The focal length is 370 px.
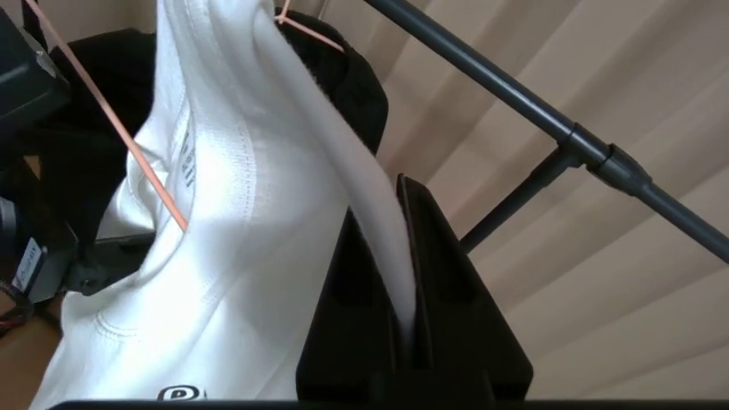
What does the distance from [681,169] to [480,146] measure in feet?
1.078

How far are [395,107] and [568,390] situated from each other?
0.917 metres

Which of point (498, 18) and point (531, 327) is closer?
point (498, 18)

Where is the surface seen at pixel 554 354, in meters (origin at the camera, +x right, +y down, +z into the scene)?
(0.505, 0.399, 0.970)

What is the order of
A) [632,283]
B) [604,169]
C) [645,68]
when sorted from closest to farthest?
[604,169] → [645,68] → [632,283]

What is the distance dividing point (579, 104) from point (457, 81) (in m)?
0.213

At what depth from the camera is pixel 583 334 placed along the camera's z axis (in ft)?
2.903

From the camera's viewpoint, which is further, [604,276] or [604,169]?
[604,276]

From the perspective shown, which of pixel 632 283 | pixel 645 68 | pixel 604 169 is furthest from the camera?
pixel 632 283

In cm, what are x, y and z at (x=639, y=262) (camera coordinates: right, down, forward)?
(54.8, 11.5, 72.5)

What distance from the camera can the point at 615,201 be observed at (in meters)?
0.673

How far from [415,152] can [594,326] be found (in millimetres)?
588

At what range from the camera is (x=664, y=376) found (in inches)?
33.50

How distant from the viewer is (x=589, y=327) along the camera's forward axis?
867 mm

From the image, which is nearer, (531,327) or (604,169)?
(604,169)

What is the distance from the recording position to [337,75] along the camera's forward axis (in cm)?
55.3

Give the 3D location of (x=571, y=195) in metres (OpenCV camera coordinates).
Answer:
(0.400, -0.018, 0.707)

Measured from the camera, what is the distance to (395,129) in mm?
811

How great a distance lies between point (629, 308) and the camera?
2.608 ft

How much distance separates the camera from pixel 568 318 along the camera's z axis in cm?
87.7

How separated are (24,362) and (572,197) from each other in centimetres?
133.4

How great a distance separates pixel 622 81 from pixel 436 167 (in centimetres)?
36.8

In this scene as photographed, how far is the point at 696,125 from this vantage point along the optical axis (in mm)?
553
